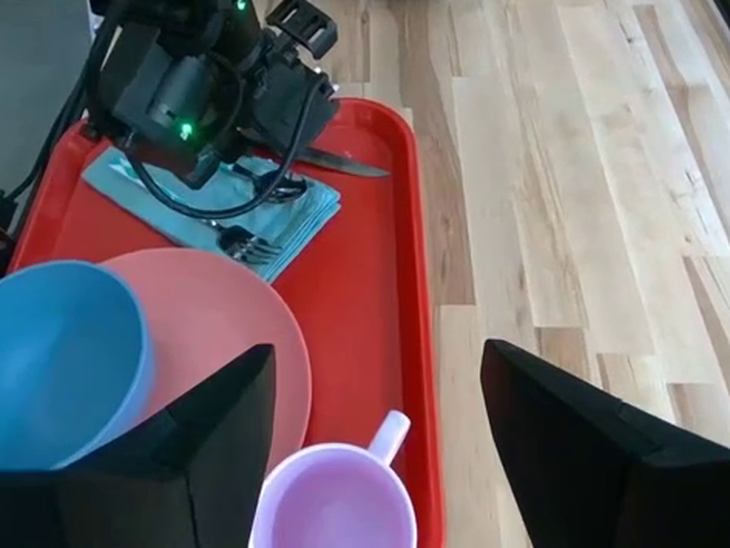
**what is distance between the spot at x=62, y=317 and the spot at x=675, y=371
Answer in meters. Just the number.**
0.474

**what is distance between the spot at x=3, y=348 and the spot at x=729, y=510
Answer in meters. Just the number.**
0.437

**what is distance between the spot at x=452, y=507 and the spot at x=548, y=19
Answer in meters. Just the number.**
0.546

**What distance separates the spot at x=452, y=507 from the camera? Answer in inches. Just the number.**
13.6

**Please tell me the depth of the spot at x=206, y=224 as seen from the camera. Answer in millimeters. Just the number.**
443

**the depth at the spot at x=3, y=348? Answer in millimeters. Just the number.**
358

